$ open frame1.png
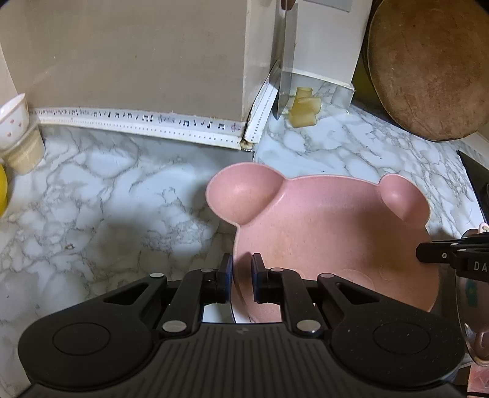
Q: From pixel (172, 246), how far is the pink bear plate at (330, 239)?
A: 15.7 cm
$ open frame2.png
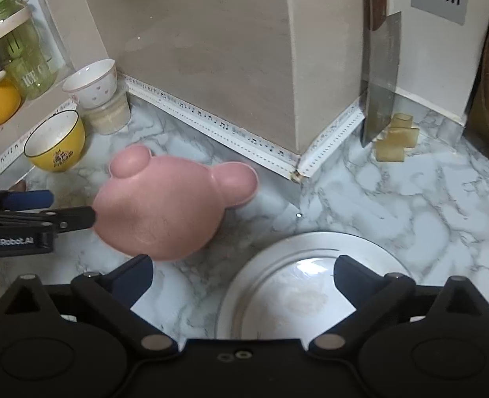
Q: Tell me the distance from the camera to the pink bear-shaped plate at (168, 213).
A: 38.9 cm
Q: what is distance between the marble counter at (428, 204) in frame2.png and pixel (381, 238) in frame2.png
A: 9.2 cm
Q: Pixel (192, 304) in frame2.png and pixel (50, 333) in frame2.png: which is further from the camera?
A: Pixel (192, 304) in frame2.png
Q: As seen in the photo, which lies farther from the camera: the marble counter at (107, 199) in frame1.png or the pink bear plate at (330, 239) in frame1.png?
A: The marble counter
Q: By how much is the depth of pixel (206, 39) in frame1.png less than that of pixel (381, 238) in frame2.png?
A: 16.4 cm
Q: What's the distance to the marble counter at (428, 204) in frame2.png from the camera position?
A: 33.9 cm
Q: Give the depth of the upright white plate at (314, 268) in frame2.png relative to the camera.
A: 30.5 cm
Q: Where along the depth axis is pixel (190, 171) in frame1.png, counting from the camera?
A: 28.0 cm
